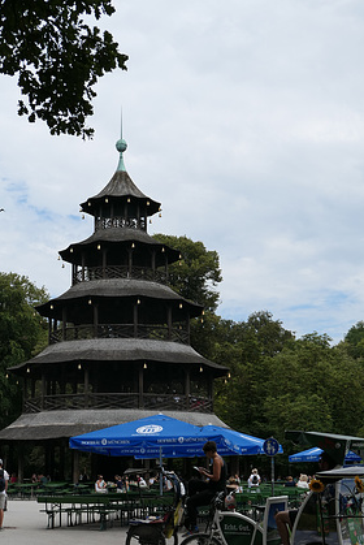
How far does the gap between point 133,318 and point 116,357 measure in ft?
20.0

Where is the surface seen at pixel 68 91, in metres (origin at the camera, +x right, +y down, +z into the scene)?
(-1.38, -2.18, 9.31)

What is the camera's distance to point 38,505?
32450 millimetres

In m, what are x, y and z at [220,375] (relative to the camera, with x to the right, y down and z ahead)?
(2.34, 6.27, 46.56)

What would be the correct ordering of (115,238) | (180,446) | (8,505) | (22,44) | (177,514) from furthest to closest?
(115,238), (8,505), (180,446), (177,514), (22,44)

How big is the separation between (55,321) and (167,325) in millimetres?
11184

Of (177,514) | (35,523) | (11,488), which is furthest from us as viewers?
(11,488)

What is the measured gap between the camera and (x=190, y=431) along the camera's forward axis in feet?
58.2

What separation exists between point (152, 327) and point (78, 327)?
14.2 feet

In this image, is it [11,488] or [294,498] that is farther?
[11,488]

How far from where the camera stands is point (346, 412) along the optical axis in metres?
55.8

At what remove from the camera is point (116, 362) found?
4216cm

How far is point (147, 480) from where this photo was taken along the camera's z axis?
37055 mm

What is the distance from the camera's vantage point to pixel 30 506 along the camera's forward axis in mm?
31729

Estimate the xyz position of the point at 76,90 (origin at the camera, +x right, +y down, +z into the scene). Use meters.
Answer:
(-1.28, -2.19, 9.30)

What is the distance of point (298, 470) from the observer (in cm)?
5468

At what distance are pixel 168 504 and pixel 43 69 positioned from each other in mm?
12147

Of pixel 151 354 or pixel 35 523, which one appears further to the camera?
pixel 151 354

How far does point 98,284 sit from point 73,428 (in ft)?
34.7

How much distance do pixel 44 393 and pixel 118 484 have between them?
13602 millimetres

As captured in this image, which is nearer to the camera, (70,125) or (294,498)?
(70,125)

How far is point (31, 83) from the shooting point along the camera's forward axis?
9313mm

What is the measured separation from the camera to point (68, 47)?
9029 mm
